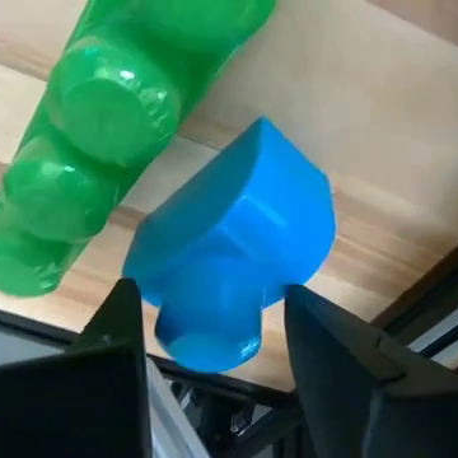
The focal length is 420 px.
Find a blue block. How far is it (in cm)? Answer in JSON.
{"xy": [233, 242], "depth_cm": 9.7}
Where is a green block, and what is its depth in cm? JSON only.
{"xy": [106, 121], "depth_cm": 8.2}
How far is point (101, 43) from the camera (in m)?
0.076
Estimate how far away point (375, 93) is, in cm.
11.1
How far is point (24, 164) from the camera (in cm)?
9.5
